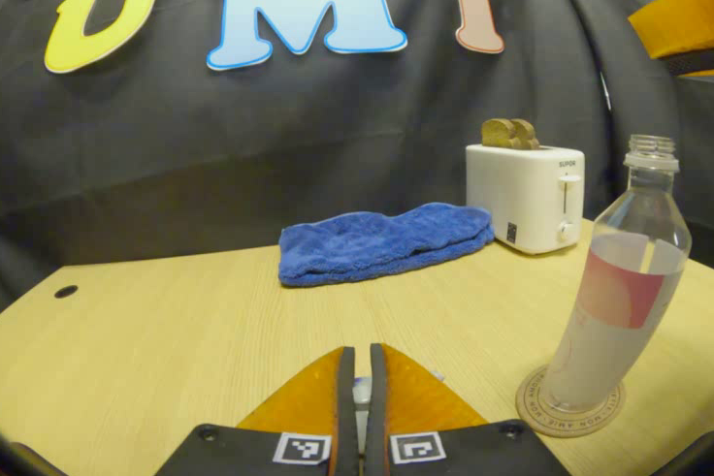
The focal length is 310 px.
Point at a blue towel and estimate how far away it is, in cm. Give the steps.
Pixel: (361, 245)
Edges: (282, 255), (491, 229)
Size in pixels = sqrt((491 - 282)**2 + (255 - 229)**2) = 211 px
Actual size ~ 32.7 cm
Depth = focal length * actual size / size in pixels = 310 * 32.7 / 211 = 48.0 cm
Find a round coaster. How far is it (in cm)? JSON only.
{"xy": [555, 423], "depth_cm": 12.6}
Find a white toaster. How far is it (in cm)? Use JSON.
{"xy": [525, 182], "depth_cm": 37.5}
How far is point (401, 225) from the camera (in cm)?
51.1
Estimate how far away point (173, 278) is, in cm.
43.7
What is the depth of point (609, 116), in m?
0.55
